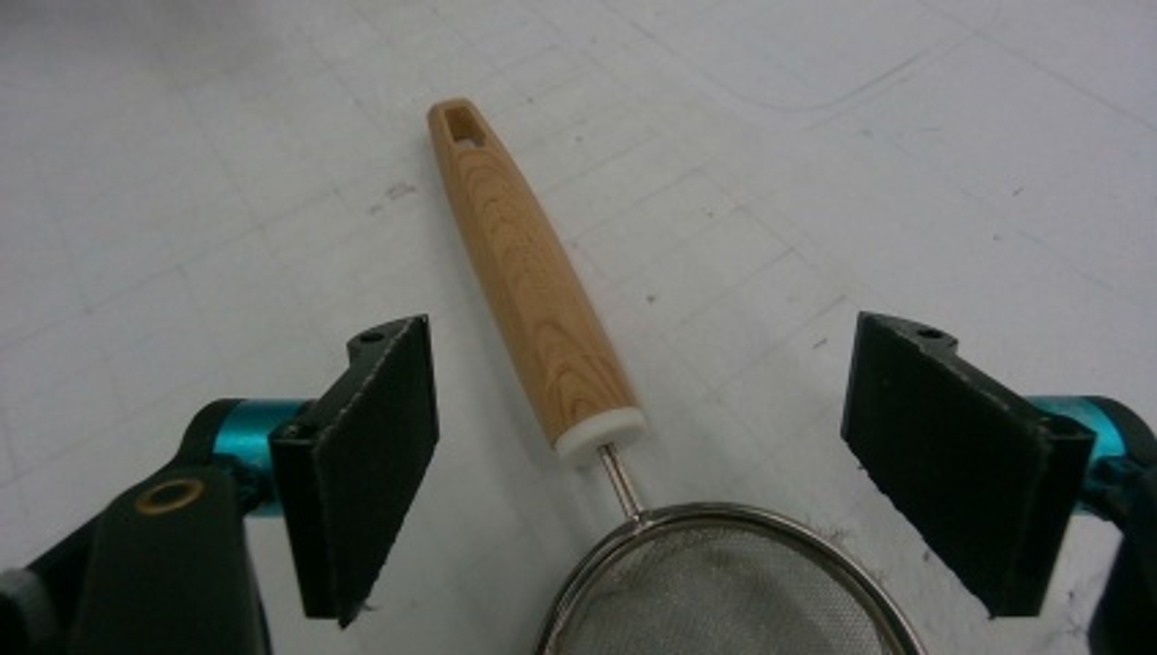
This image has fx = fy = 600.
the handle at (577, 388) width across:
2.2 centimetres
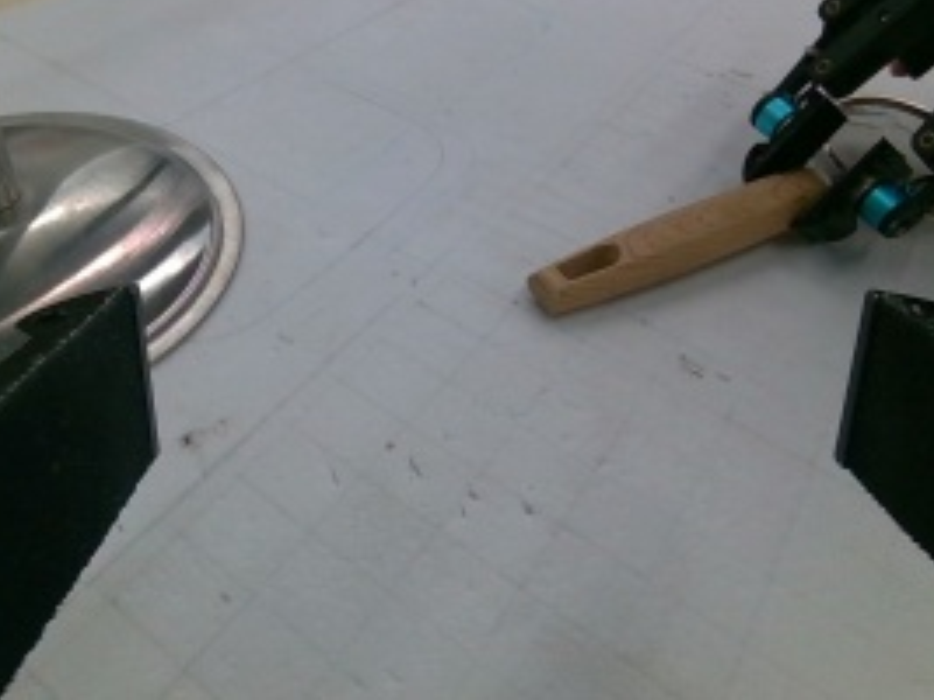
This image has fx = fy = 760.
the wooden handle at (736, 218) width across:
2.0 centimetres
